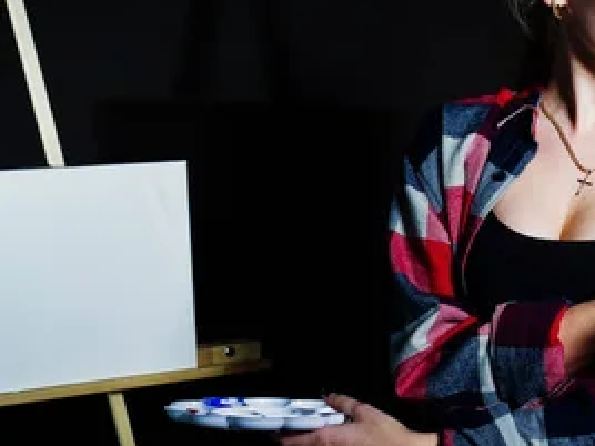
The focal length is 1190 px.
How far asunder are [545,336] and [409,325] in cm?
18

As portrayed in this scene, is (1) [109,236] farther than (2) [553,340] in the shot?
Yes

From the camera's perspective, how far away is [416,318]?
1437mm

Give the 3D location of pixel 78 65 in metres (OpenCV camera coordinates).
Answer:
(-0.38, -0.27, 2.04)

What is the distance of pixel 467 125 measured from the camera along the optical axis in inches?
59.1

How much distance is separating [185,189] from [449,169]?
456 millimetres

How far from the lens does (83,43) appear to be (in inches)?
80.3

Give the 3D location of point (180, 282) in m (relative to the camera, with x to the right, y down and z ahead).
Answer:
(-0.17, 0.09, 1.77)

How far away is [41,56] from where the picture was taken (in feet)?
6.58

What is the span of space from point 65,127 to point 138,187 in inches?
14.7

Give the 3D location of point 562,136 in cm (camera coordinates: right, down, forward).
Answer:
(32, -11, 146)

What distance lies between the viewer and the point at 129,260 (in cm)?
173

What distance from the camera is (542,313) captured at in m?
1.30

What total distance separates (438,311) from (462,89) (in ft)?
2.93

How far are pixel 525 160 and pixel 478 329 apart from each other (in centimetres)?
22

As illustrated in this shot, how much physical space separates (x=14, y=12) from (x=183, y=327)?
522 millimetres

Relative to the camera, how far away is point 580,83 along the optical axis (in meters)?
1.45

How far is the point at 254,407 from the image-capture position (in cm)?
141

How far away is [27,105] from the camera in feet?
6.65

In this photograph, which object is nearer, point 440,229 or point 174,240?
point 440,229
